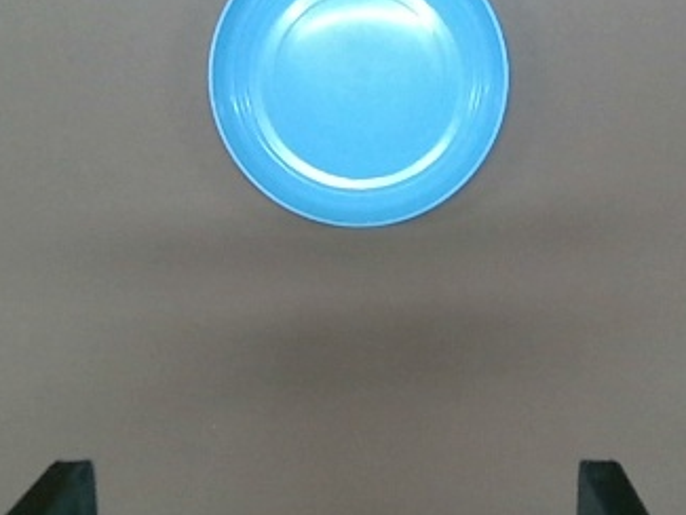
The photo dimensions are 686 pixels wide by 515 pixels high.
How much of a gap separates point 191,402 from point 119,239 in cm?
12.9

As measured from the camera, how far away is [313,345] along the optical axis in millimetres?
599

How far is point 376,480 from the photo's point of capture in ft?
2.04

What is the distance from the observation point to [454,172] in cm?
54.7

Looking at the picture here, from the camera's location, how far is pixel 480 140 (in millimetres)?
540

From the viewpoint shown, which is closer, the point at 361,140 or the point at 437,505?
the point at 361,140

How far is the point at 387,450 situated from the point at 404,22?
1.014ft

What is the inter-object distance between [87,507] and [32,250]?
469mm

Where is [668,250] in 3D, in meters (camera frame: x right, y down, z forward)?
(0.232, -0.005, 0.573)

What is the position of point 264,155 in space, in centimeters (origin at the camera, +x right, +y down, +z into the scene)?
(-5.3, -7.0, 55.6)

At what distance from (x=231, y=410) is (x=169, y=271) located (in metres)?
0.11

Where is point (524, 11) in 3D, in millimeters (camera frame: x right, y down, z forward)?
(123, -167, 537)

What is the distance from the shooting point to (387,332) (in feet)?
1.95

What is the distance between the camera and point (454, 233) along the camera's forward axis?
576mm

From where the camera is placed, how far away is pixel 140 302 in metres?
0.60

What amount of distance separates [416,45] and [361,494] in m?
0.33

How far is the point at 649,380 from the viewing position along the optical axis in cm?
59.6

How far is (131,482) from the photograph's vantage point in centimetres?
63.1

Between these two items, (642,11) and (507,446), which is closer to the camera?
(642,11)

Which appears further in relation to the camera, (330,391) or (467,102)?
(330,391)

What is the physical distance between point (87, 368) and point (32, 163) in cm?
15.2
